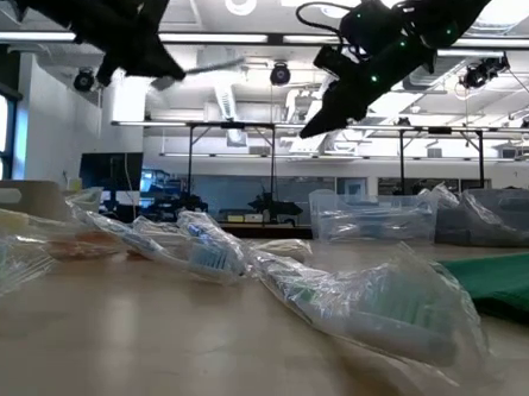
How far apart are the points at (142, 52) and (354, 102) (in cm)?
28.7
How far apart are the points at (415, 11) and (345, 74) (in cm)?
11.9
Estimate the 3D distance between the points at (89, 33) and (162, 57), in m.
0.096
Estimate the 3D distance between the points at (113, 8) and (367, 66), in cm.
35.3
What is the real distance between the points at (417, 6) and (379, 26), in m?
0.059
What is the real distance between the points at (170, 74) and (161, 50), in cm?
3.4
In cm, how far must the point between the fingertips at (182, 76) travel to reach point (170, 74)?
2.3
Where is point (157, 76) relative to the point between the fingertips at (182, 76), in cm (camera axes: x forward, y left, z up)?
-1.6, 3.3, -0.4
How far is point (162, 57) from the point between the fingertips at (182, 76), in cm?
4.2
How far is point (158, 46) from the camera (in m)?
0.534
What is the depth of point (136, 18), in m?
0.452
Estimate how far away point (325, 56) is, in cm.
54.7
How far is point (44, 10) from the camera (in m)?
0.463
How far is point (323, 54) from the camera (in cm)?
55.3
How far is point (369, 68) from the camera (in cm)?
55.9
